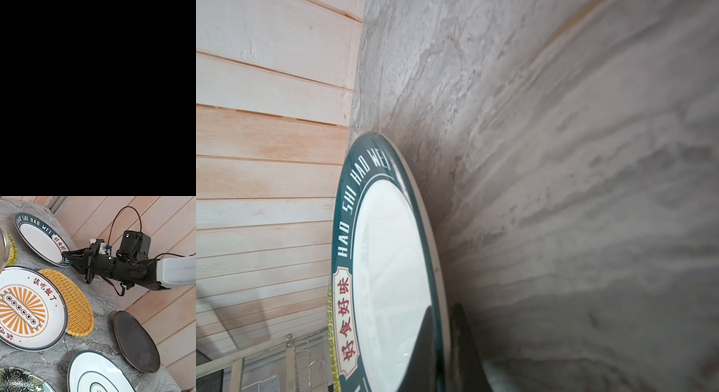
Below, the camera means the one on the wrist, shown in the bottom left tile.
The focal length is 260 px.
Estimate depth: the spot at [47, 327]. Measure in mm.
502 mm
Estimate depth: the spot at [71, 381]. Measure in mm.
479 mm
Estimate depth: the spot at [128, 225]. Measure in mm.
883 mm
Estimate depth: the spot at [177, 210]. Measure in mm.
821 mm
Estimate depth: the spot at [106, 201]. Measure in mm.
896 mm
Estimate depth: the spot at [67, 341]. Measure in mm.
559 mm
